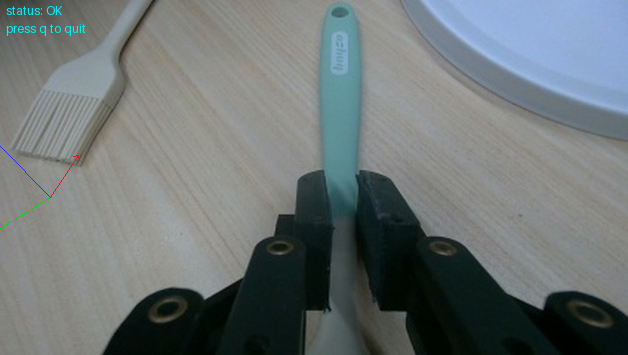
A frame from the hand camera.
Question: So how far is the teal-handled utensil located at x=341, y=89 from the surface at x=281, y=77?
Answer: Around 1.5in

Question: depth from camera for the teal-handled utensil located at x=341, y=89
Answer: Around 4.5in

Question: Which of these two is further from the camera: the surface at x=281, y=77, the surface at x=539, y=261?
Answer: The surface at x=281, y=77

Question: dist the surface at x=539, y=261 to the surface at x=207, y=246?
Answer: Around 4.4in

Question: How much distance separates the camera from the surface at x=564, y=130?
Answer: Around 4.8in

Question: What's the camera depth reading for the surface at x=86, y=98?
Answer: Around 5.4in

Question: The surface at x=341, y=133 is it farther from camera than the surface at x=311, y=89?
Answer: No

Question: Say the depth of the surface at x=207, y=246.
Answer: Around 4.5in

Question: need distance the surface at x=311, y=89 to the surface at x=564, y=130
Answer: Around 3.9in

